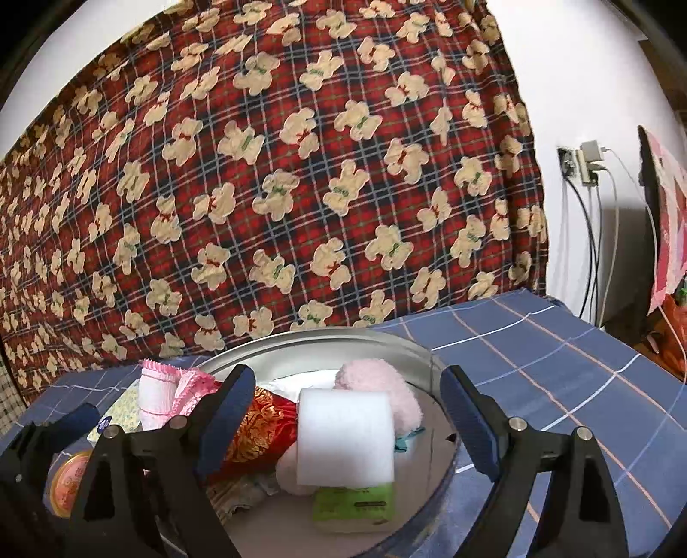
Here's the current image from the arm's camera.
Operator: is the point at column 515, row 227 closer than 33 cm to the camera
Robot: No.
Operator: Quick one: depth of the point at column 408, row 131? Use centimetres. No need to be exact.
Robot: Approx. 35 cm.
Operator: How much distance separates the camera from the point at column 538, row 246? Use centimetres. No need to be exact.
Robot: Approx. 40 cm.
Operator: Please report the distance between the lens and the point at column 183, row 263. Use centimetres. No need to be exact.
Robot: Approx. 36 cm.
